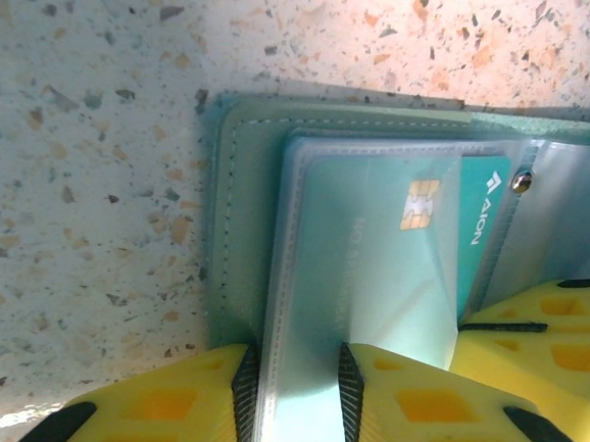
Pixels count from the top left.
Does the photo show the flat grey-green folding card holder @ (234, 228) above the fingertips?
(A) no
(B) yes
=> B
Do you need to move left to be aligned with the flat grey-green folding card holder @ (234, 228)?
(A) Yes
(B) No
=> A
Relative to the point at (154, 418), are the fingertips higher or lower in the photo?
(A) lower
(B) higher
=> B
